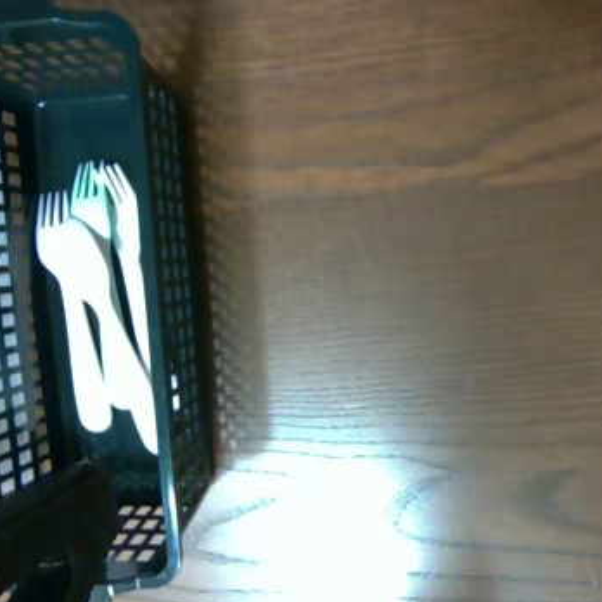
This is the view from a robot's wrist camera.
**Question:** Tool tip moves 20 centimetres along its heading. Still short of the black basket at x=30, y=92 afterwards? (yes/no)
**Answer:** Yes.

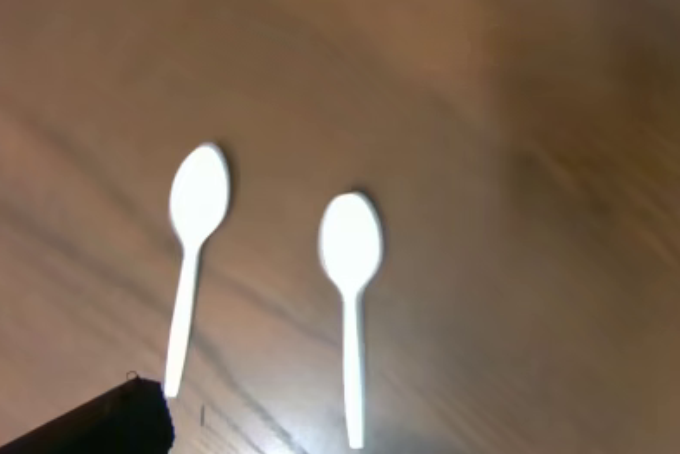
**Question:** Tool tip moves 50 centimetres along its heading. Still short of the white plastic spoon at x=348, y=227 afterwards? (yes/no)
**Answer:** No.

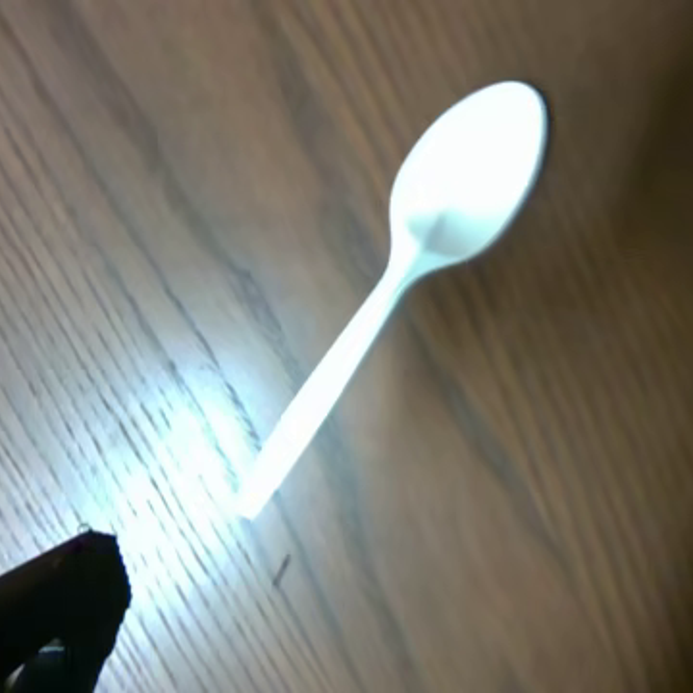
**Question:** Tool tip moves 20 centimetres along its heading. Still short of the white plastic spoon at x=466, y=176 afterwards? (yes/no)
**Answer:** No.

